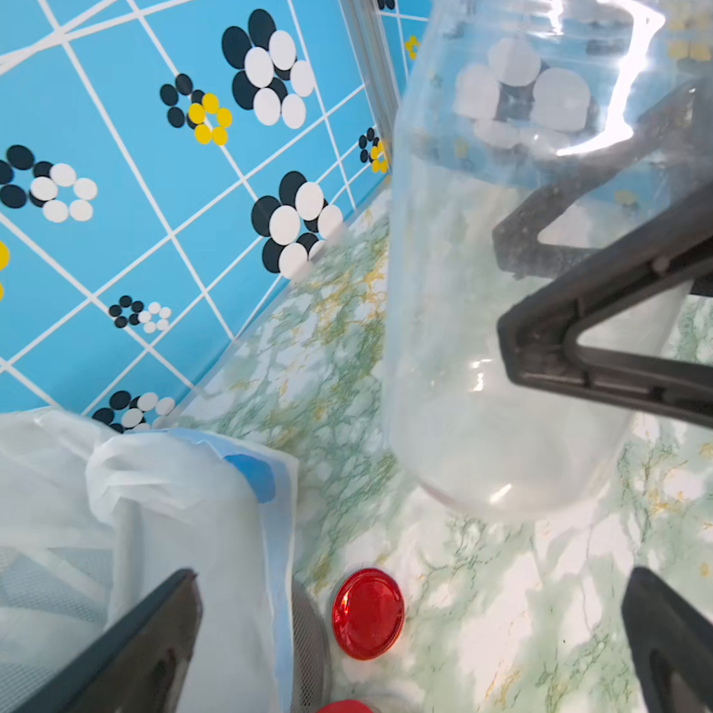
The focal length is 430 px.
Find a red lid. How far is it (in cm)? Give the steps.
Location: (366, 615)
Opposite edges: (336, 599), (400, 631)
Apparent size = √((400 − 336)² + (631 − 599)²) = 72 px
Actual size ≈ 6.3 cm
Distance = focal length × actual size / apparent size = 430 × 6.3 / 72 = 37.6 cm
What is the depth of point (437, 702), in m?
0.343
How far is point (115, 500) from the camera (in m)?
0.194
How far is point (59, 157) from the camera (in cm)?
41.8
